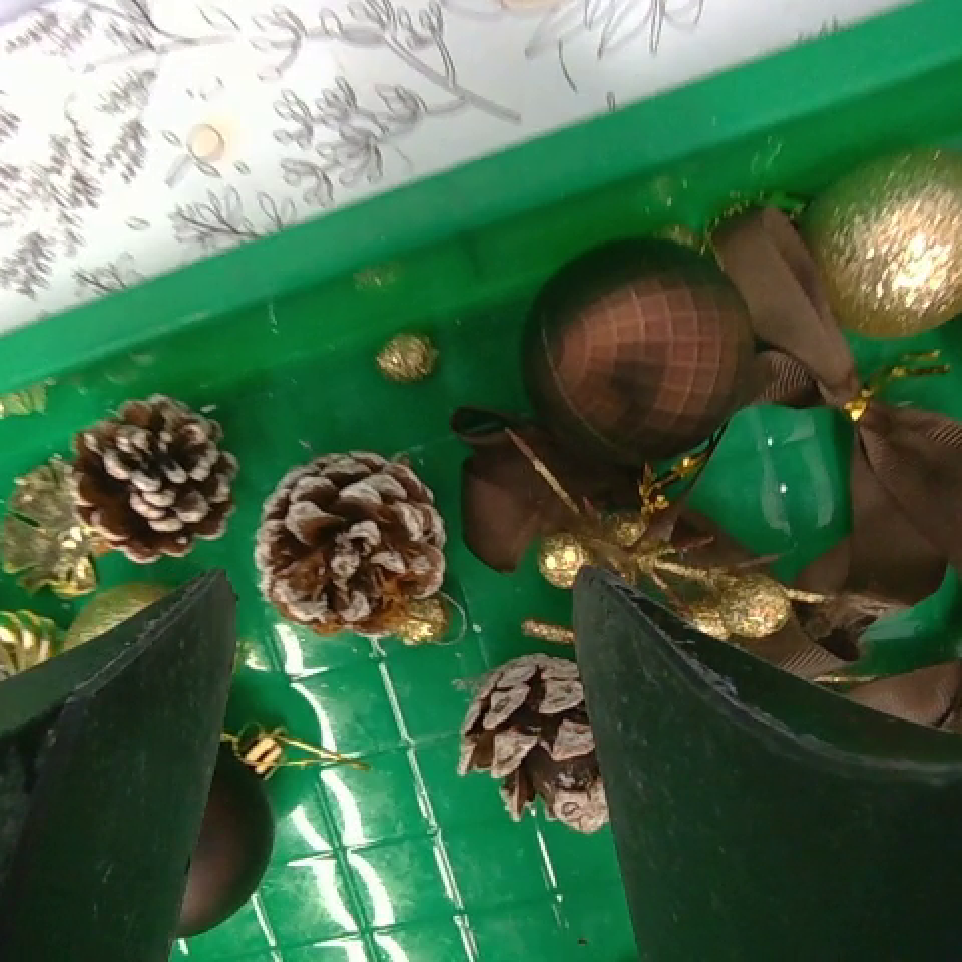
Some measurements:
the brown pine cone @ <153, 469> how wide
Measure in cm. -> 3.6 cm
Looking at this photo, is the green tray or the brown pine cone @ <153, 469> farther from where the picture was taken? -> the green tray
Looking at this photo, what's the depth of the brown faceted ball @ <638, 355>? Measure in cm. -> 15.1 cm
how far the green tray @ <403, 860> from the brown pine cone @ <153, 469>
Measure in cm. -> 12.7 cm
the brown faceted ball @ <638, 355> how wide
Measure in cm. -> 4.5 cm
